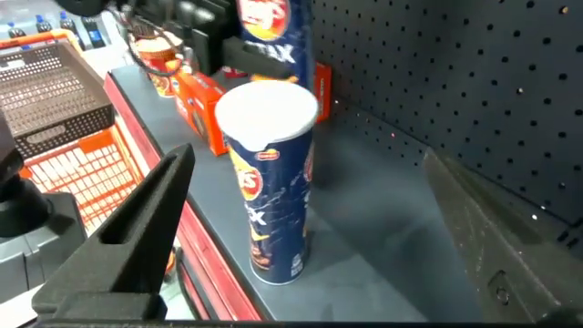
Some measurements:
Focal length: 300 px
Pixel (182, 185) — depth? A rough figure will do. I'd estimate 10 centimeters.
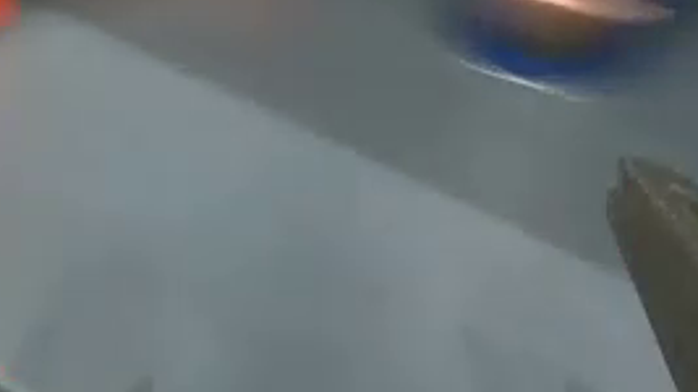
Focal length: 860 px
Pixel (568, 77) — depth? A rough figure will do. I'd estimate 32 centimeters.
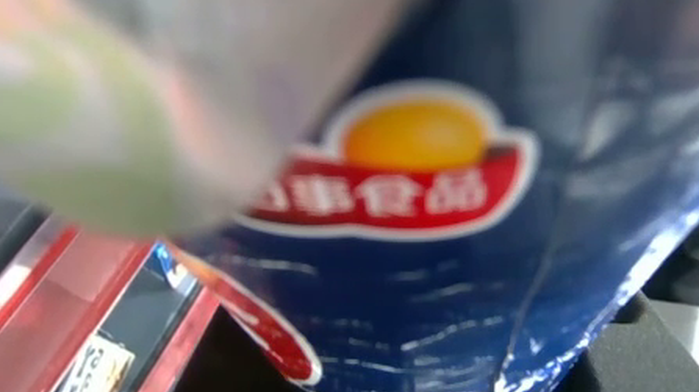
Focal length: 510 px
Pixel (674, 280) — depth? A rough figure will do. I'd estimate 26 centimeters.
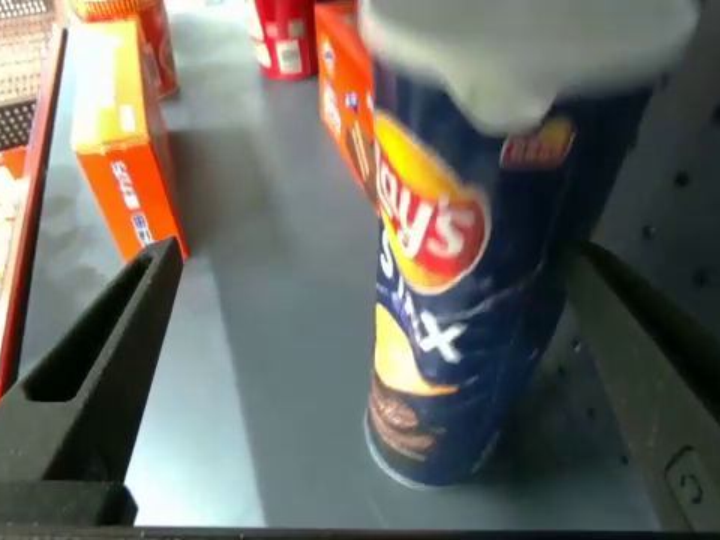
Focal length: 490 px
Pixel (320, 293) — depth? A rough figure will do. I'd estimate 33 centimeters.
